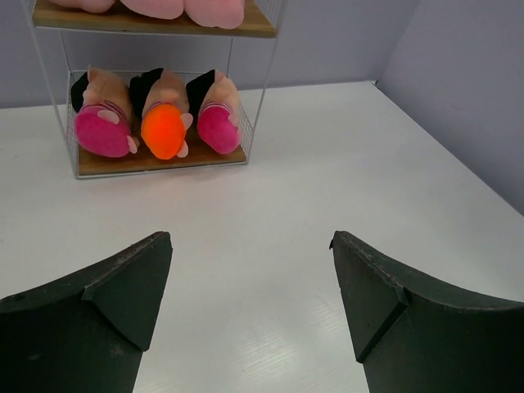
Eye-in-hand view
**From the camera's view, which side of the pink toy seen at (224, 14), left or right, is farther from the gripper?**
left

**To centre the wooden board seen at (119, 20) in the shot, which way should the camera pan, left or right?**
left

